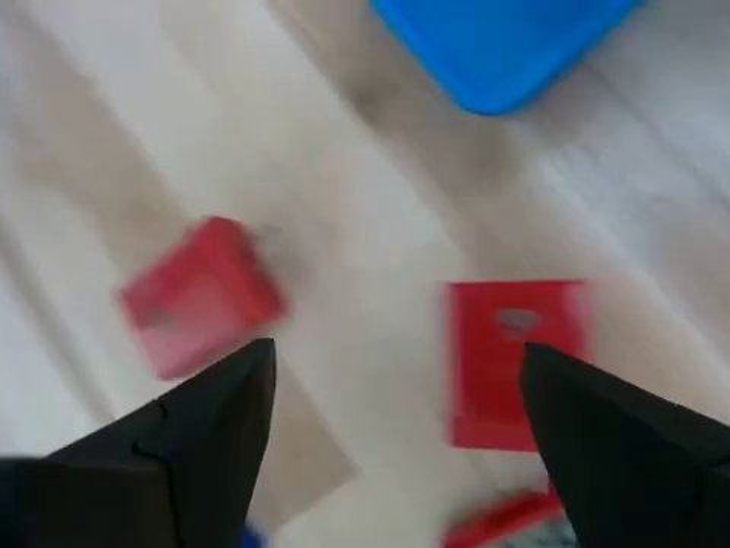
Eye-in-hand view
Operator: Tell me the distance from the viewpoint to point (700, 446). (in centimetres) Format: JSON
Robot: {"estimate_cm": 6.3}
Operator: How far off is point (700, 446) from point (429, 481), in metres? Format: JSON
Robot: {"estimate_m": 0.140}
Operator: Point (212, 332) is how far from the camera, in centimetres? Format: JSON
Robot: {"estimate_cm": 18.8}
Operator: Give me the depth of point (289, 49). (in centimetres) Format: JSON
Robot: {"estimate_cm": 21.1}
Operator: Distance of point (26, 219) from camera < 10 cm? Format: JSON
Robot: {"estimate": false}
